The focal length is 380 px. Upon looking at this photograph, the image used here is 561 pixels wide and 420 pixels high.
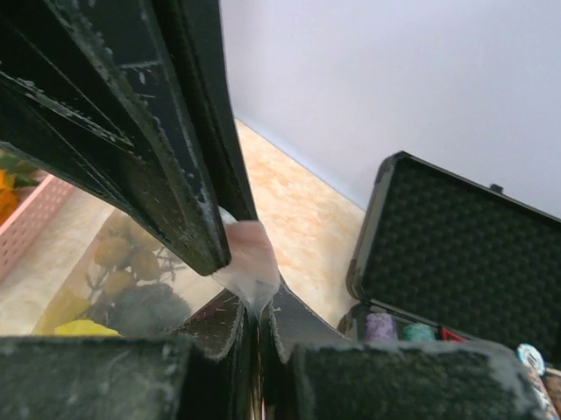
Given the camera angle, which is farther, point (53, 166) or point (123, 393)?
point (53, 166)

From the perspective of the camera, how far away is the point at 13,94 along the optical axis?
0.09 metres

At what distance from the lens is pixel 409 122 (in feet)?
2.17

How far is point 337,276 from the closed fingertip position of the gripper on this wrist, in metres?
0.44

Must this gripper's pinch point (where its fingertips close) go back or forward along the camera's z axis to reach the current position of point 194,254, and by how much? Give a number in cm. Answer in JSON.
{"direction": "back", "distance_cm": 5.4}

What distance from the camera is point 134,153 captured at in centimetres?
7.7

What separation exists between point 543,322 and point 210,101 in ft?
2.10

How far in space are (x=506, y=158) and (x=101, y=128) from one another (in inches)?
26.13

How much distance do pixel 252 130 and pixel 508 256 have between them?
51.1cm

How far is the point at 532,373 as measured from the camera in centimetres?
47.5

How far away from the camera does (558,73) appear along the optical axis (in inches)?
21.02

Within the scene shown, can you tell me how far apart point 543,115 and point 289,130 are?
1.420 feet

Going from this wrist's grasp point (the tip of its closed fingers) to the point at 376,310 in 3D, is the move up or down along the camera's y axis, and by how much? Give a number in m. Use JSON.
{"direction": "down", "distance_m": 0.104}

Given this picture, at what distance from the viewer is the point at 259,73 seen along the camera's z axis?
77.4 centimetres

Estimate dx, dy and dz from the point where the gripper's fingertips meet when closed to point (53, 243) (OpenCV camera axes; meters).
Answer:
(-0.253, 0.017, 0.277)

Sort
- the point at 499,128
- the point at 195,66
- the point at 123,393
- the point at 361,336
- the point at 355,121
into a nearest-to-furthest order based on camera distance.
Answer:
1. the point at 123,393
2. the point at 195,66
3. the point at 361,336
4. the point at 499,128
5. the point at 355,121

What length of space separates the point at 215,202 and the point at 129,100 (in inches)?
1.21

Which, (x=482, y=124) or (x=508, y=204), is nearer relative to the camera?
(x=508, y=204)

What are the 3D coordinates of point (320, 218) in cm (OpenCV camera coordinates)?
(6.8, 1.4, 66.0)

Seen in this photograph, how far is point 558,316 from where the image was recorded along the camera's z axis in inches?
21.94

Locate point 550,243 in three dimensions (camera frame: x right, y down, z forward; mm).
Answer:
(401, 50, 572)

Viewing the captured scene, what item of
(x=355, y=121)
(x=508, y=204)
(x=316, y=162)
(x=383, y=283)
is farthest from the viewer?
(x=316, y=162)

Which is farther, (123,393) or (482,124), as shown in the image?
(482,124)

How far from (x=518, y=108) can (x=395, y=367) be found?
662 mm

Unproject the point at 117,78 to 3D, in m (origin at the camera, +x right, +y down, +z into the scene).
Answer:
(-0.026, -0.021, 0.060)

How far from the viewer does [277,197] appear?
65.7cm

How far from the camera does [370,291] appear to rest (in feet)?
1.62
